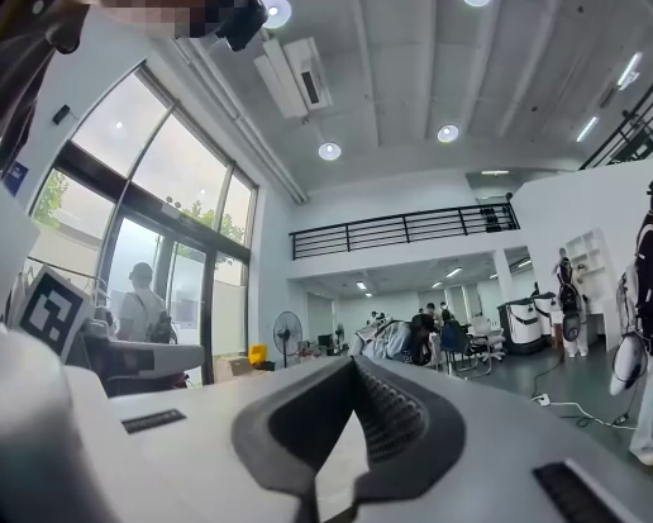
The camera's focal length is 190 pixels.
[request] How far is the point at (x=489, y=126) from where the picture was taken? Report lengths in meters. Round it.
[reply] 3.33 meters.
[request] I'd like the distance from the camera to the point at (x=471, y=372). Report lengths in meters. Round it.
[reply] 2.15 meters.
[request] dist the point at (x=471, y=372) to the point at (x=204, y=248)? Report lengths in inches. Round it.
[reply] 179 inches.
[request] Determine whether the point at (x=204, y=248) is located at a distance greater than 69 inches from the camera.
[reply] Yes.
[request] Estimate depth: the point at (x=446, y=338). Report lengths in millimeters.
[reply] 2702 millimeters.
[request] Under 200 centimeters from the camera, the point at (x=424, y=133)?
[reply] No.
